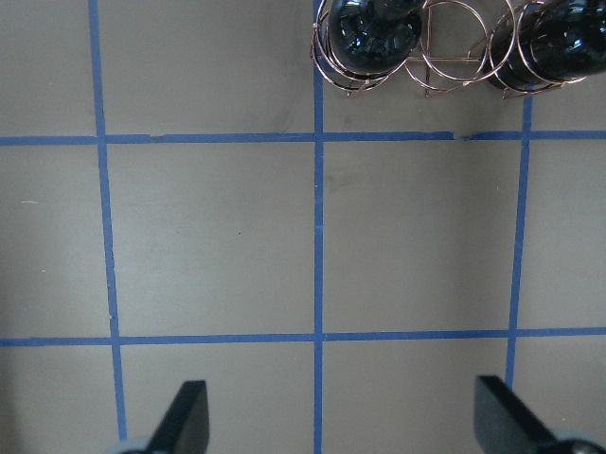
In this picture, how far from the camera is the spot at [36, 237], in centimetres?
About 50.7cm
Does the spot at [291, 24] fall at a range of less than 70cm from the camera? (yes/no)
Yes
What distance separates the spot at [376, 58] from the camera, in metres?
About 0.324m
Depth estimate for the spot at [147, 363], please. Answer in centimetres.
About 53.6cm
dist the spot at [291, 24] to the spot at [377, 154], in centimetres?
About 17.1cm
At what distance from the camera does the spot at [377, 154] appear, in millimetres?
About 501mm
